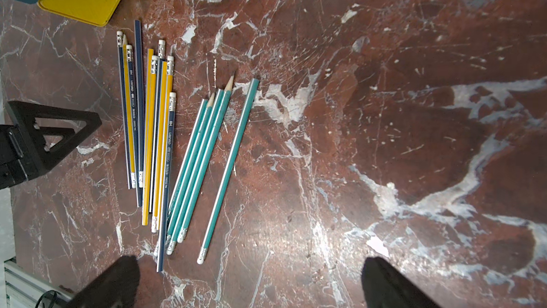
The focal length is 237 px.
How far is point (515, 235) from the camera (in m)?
0.139
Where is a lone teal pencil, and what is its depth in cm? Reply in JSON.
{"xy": [231, 166], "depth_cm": 22.8}
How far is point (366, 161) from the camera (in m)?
0.176
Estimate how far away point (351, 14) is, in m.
0.176
